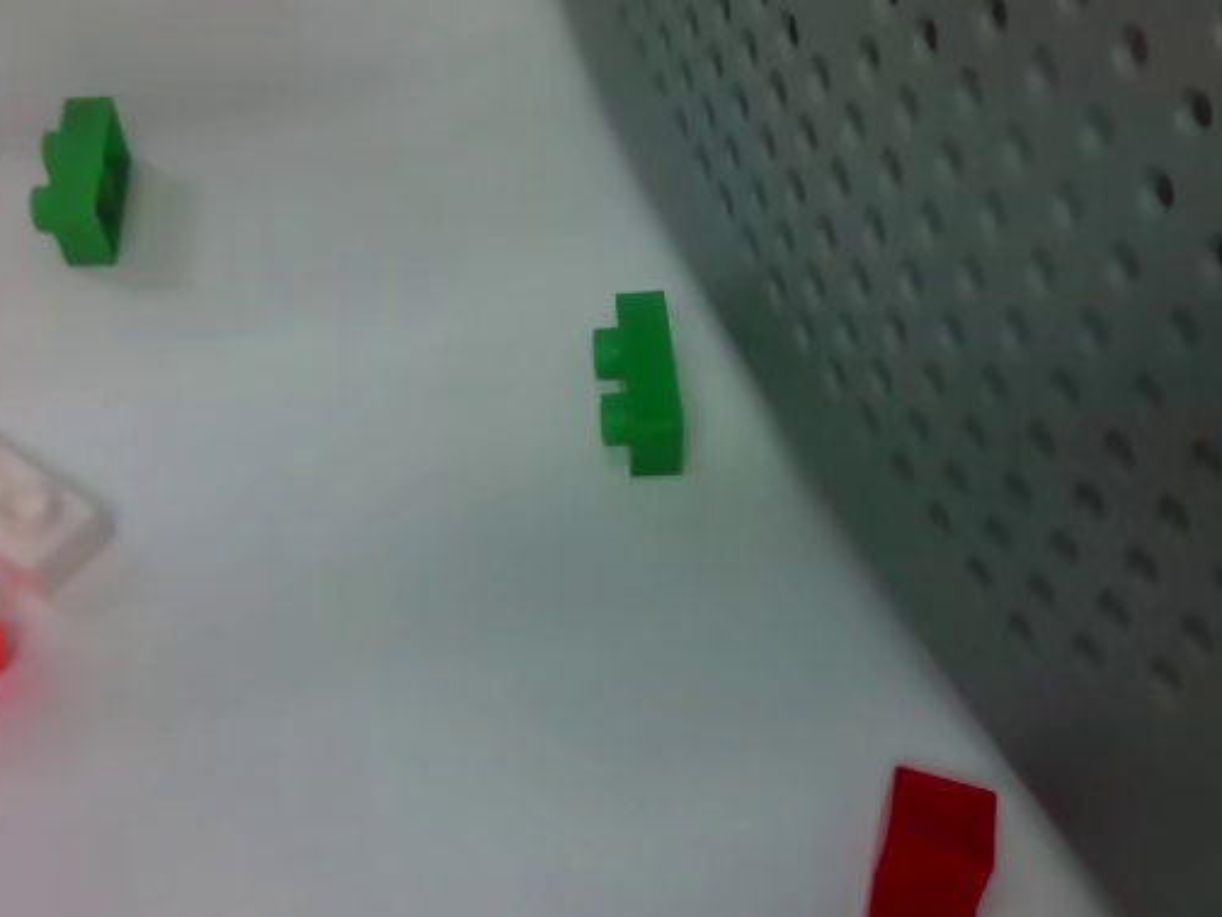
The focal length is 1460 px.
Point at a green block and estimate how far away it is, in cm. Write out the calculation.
Pixel: (634, 352)
Endpoints: (628, 294), (648, 474)
Size in the image = sqrt((648 - 628)^2 + (474 - 294)^2) = 181 px
Actual size: about 3.4 cm
Distance = focal length * actual size / size in the image = 1460 * 3.4 / 181 = 27.4 cm
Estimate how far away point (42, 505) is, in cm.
25.1
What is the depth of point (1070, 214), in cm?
15.9
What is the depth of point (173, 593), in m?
0.247
